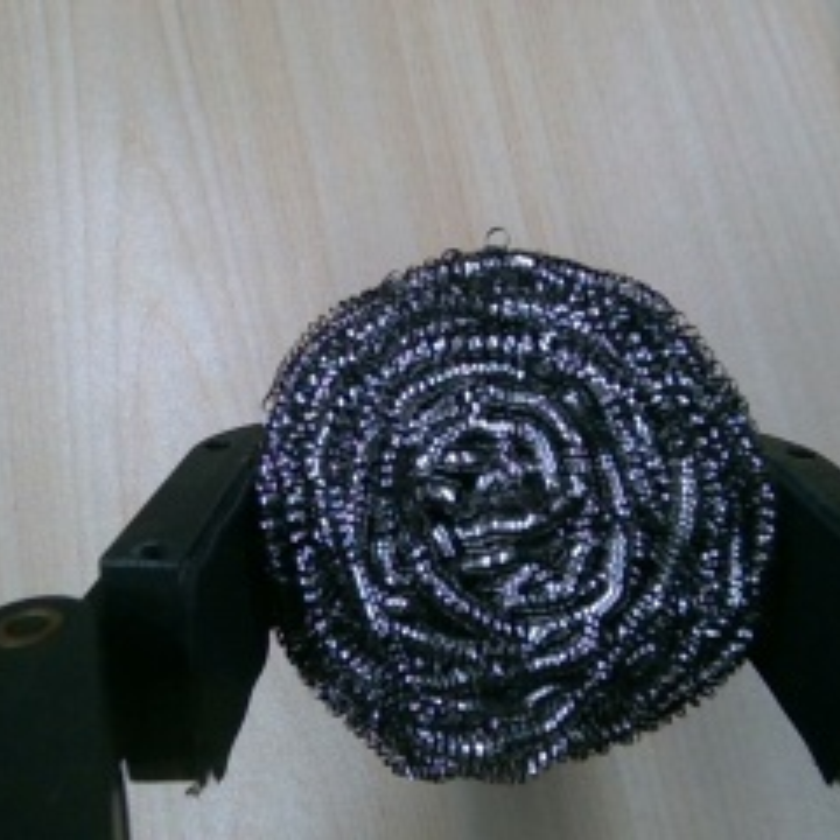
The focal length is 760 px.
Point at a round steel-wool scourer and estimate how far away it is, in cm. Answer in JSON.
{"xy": [519, 498], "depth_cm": 7.6}
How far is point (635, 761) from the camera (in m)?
0.140
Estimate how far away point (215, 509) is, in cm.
7.7
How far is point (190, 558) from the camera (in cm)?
6.9
